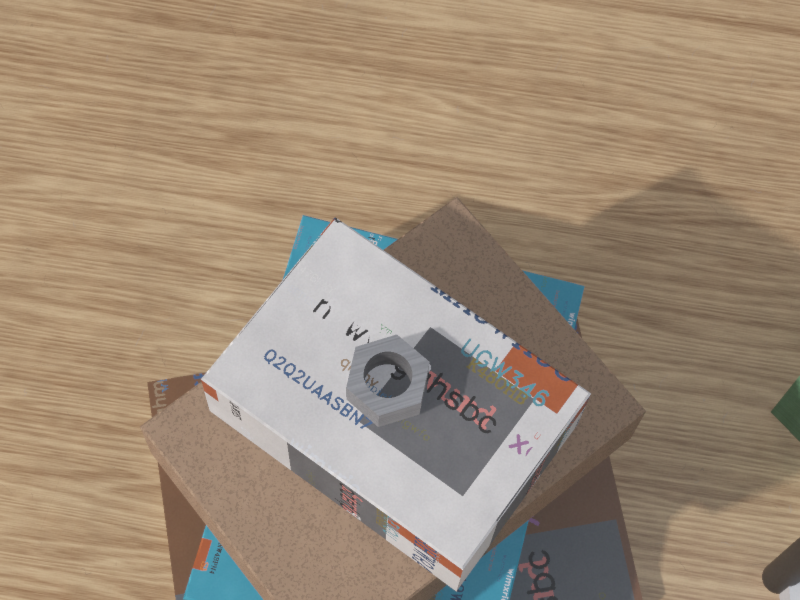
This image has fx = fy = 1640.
Which sits further from the lens, the spot at (706, 399) or the nut at (394, 356)? Reply in plain English.
I'd go with the spot at (706, 399).
How far away does the spot at (390, 276) sit from the point where this was shot? Reply in plain English.
Looks like 0.579 meters.
What's the distance to the box at (414, 462) from the camera position? Reply in plain English.
Close to 0.555 meters.
Do you think the spot at (585, 128) or the spot at (419, 340) is closer to the camera? Reply in plain English.
It looks like the spot at (419, 340) is nearer.
